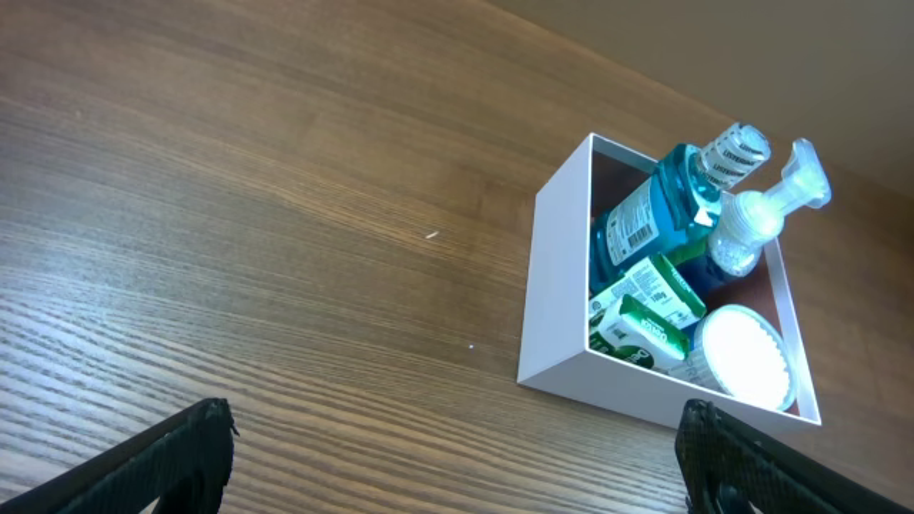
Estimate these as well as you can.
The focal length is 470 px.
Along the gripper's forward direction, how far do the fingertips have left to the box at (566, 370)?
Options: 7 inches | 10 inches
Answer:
7 inches
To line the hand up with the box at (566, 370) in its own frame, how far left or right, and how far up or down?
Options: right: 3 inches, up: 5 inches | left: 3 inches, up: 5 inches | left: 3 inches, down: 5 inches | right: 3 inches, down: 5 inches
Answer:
right: 3 inches, down: 5 inches
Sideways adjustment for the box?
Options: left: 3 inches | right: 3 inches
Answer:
right: 3 inches
